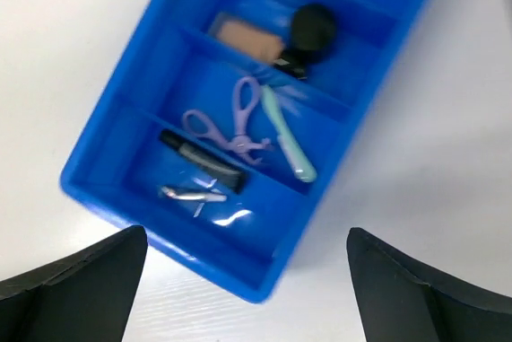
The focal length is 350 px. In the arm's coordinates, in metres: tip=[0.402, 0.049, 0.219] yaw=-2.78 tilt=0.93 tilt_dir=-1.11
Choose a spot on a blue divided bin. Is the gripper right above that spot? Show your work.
Blue divided bin: pixel (238, 241)
Going straight down, the gripper lands at: (283, 220)
Gap right in the picture ≈ -0.045 m
Gap up in the picture ≈ -0.022 m
Picture right, in the arm's axes = (cos(yaw), sin(yaw)) = (cos(-2.78), sin(-2.78)) = (-0.935, -0.354)
Picture up, in the arm's axes = (-sin(yaw), cos(yaw)) = (0.354, -0.935)
Move = gap right × picture right + gap up × picture up = -0.045 × (-0.935, -0.354) + (-0.022) × (0.354, -0.935) = (0.034, 0.037) m
Target = tip + move = (0.402, 0.049) + (0.034, 0.037) = (0.436, 0.086) m
Length of the move = √(0.034² + 0.037²) = 0.050 m
Lined up (within 0.02 m)? 0.050 ≥ 0.02, so no
